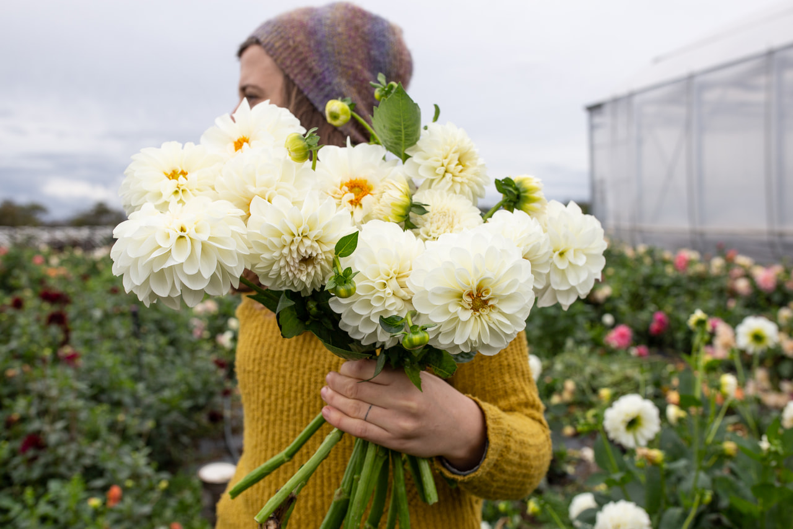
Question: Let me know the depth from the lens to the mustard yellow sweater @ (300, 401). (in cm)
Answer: 78.1 centimeters from the camera.

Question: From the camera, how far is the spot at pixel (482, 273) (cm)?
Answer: I'd say 47.6 centimeters.

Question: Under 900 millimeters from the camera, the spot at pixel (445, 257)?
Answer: yes

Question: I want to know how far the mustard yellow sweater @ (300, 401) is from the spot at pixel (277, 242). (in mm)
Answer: About 352 millimeters apart.

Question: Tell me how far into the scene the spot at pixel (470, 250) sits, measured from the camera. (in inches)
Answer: I'd estimate 18.9 inches.

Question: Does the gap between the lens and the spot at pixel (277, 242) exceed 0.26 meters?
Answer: yes

